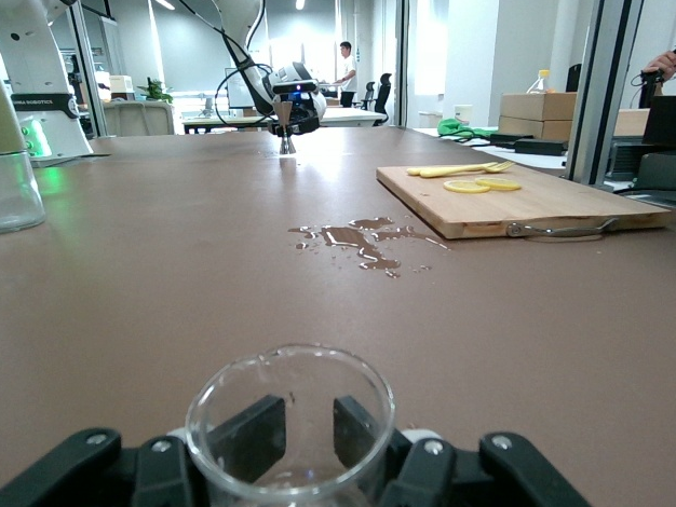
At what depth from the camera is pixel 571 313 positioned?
0.265 m

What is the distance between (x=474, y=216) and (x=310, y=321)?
0.227m

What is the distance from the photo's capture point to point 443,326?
25.5cm

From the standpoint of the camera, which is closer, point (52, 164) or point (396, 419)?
point (396, 419)

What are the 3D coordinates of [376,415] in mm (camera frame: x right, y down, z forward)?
(11, 48, 124)

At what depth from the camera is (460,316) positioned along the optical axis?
26.5cm

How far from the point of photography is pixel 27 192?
47.7cm

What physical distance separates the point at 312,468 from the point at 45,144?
3.518 feet

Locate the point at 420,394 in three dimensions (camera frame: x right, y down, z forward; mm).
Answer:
(39, 67, 198)

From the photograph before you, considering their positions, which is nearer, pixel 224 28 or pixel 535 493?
pixel 535 493

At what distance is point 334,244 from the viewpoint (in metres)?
0.401

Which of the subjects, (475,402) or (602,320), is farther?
(602,320)

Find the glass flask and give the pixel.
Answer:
(291, 421)

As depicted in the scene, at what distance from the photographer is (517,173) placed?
2.083ft

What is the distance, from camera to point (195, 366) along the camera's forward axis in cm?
22.3

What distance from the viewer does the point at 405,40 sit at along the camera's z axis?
1.579 metres

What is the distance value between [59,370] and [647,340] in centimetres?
32.5

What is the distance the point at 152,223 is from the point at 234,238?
12.4 cm
